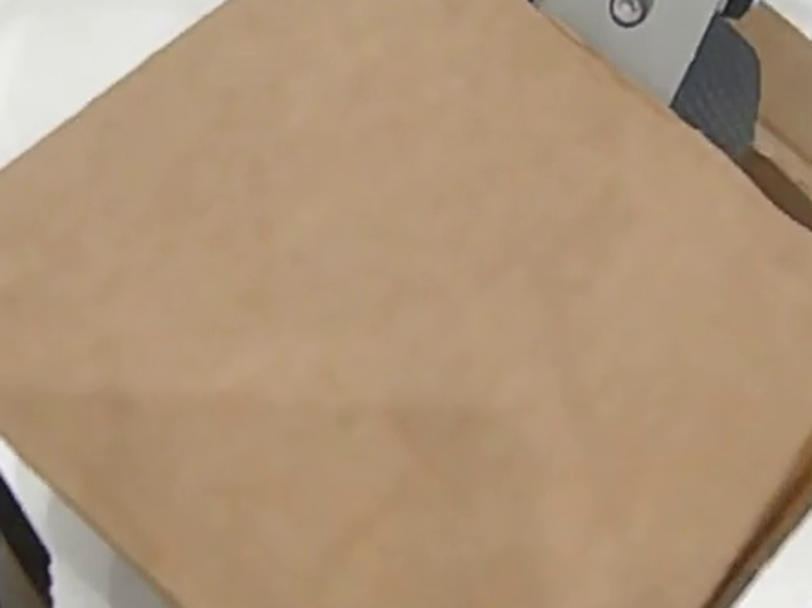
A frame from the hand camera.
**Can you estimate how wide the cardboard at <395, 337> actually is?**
I'd put it at 0.082 meters.

